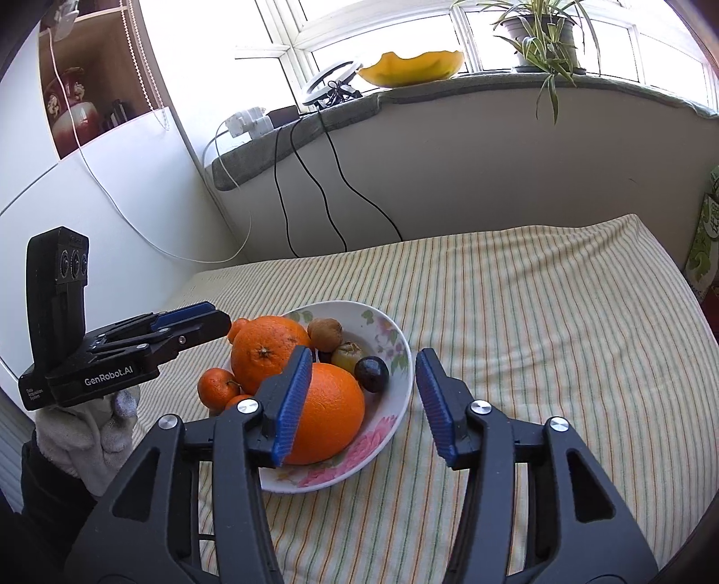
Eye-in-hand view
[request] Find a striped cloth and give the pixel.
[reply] (539, 315)
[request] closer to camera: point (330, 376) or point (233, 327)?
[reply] point (330, 376)
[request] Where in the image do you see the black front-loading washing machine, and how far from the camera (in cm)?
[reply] black front-loading washing machine not found
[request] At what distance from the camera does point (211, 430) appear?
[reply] roughly 6.5 cm
